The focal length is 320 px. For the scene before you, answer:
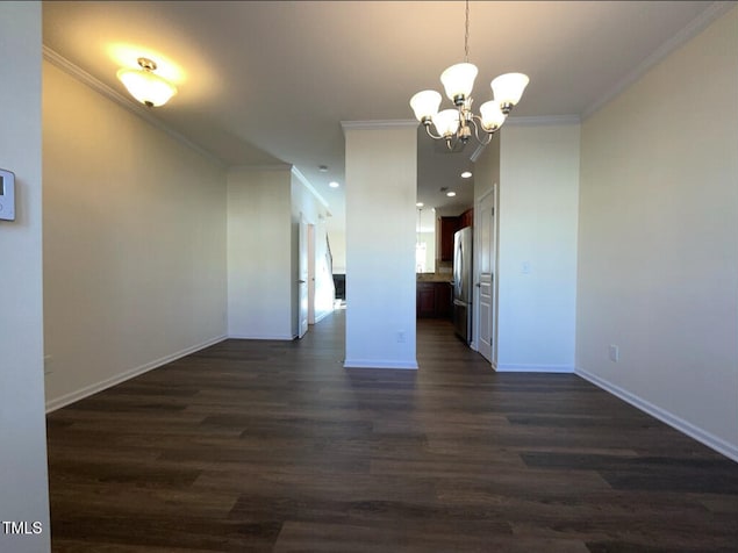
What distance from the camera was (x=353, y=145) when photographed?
3.58 m

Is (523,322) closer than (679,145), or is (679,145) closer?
(679,145)

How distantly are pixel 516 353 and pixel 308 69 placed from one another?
3438 millimetres

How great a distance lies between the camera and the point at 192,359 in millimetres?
3936

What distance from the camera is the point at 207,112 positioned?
11.0 feet

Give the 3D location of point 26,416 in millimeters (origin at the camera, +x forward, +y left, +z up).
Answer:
(882, 953, -389)

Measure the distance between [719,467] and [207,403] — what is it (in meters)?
3.46

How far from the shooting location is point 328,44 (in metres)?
2.30

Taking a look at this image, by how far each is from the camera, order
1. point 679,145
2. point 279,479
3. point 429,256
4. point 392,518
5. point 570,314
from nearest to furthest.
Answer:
point 392,518
point 279,479
point 679,145
point 570,314
point 429,256

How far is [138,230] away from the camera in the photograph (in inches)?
132

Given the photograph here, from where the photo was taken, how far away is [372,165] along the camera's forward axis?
3578mm

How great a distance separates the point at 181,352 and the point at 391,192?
3.28 m

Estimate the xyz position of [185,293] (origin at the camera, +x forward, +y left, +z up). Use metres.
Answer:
(4.09, 2.37, -0.22)

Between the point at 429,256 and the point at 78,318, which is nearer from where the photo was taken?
the point at 78,318

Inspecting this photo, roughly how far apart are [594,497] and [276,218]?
4.80 metres

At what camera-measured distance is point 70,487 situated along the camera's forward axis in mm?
1635

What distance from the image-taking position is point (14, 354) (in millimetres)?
856

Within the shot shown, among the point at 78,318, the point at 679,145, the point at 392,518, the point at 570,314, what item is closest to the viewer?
the point at 392,518

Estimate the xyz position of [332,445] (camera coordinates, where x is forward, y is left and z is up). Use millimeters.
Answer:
(2018, 229, -1077)

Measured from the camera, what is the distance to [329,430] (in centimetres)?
221

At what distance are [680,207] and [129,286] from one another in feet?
15.6

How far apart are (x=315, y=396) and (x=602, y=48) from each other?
3549mm

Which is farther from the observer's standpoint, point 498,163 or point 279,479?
point 498,163
